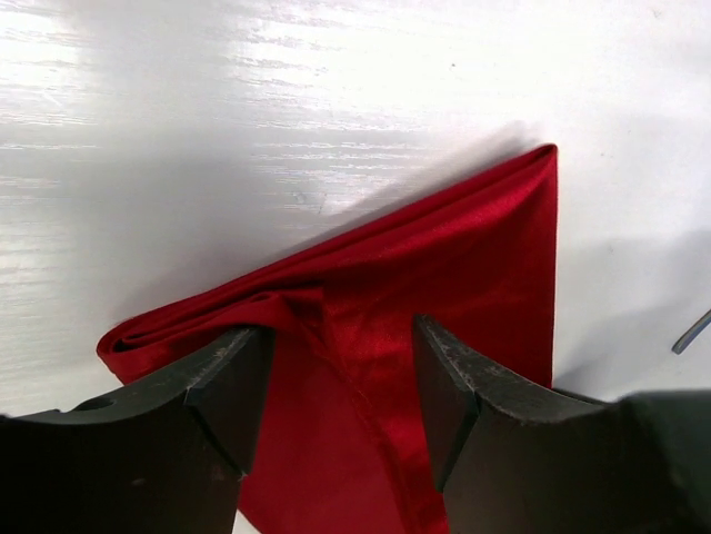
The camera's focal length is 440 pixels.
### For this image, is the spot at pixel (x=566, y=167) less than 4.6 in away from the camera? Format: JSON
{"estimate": false}

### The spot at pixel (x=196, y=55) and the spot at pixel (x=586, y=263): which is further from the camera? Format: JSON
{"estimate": "spot at pixel (x=586, y=263)"}

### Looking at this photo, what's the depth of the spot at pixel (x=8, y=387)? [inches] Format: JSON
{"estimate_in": 5.3}

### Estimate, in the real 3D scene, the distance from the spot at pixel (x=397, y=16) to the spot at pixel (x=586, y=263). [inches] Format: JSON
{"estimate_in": 6.3}

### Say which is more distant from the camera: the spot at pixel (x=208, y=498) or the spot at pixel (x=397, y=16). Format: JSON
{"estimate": "spot at pixel (x=397, y=16)"}

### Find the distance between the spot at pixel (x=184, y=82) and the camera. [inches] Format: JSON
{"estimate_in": 4.6}

